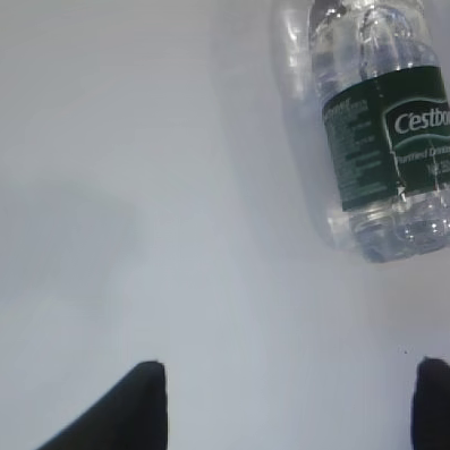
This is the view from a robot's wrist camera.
(1) Can you confirm the green label lies to the right of the end effector? Return a boolean.
Solution: true
(2) Operator here: in the gripper camera, should I jog up or down to aim at the green label?
Solution: up
(3) relative position of the bottle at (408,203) wrt fingertips in gripper coords
Use centimetres.
Solution: 5.5 cm to the right, 0.4 cm up, 14.0 cm forward
(4) What's the distance to the green label from the camera position in centimetres?
Solution: 24.7 cm
